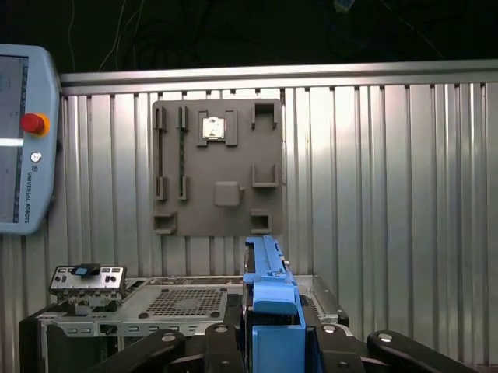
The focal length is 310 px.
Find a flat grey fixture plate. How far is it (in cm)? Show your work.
Pixel: (218, 168)
Edges: (216, 99), (218, 235)
Size in pixels = √((218 - 216)² + (235 - 99)²) = 136 px
True size ≈ 21.6 cm
Distance = focal length × true size / size in pixels = 310 × 21.6 / 136 = 49.2 cm
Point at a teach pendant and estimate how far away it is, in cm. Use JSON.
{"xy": [23, 141], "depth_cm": 46.9}
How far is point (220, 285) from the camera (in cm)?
43.9
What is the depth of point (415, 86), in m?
0.48
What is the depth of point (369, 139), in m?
0.49
